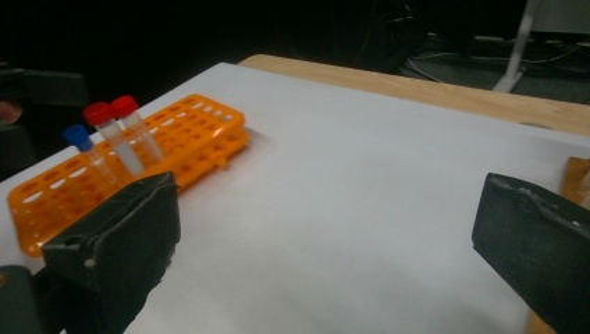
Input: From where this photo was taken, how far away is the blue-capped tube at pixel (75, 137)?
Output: 9.9 in.
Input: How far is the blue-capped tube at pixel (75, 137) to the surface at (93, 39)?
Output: 30.1 in.
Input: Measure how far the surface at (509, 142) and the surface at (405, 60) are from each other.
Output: 66.5 in.
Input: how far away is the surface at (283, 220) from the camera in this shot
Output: 11.4 in.
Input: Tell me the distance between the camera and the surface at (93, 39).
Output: 32.7 in.
